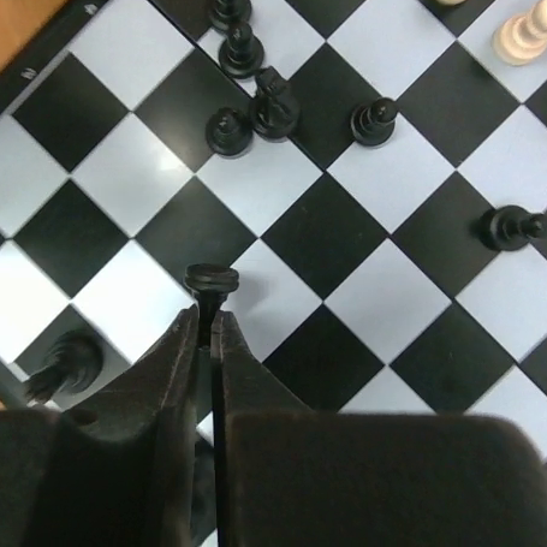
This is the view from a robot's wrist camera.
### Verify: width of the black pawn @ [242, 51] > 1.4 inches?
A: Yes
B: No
B: No

